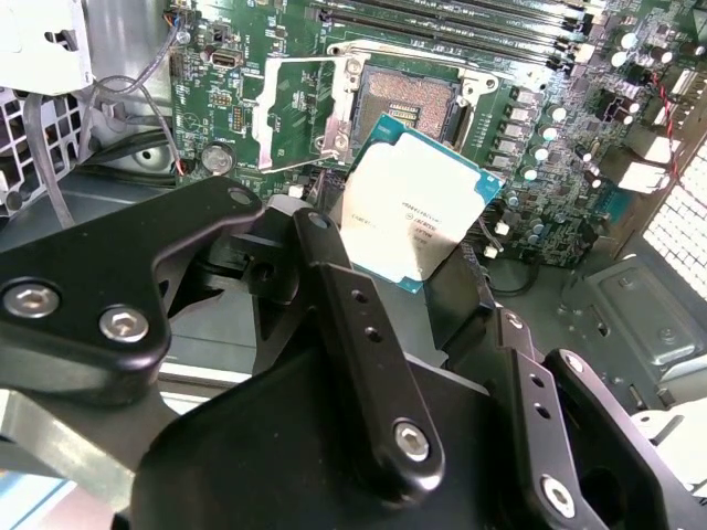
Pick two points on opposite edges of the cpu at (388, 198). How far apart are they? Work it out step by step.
Actual size ≈ 4.5 cm
Edges: (349, 176), (461, 240)
Size in pixels = √((461 - 349)² + (240 - 176)²) = 129 px
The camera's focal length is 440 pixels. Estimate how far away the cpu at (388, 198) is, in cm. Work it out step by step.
Distance = focal length · actual size / size in pixels = 440 · 4.5 / 129 = 15.3 cm
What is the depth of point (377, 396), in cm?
6.7
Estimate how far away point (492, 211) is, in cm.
30.5
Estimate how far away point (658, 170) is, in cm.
26.0
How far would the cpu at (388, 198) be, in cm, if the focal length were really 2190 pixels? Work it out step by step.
Distance = focal length · actual size / size in pixels = 2190 · 4.5 / 129 = 76.4 cm
